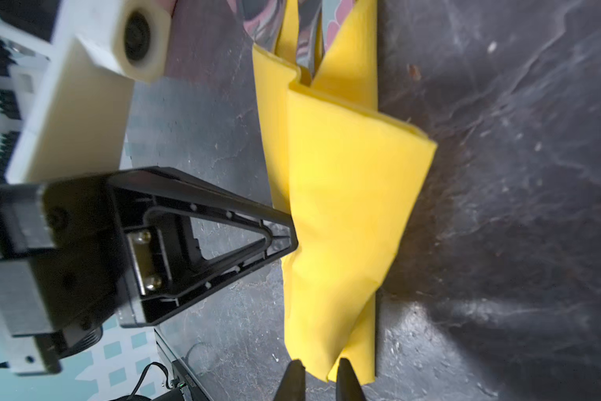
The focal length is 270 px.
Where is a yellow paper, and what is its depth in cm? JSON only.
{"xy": [349, 160], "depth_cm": 8.4}
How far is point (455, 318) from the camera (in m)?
0.096
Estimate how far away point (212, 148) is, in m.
0.233
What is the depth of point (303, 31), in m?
0.127
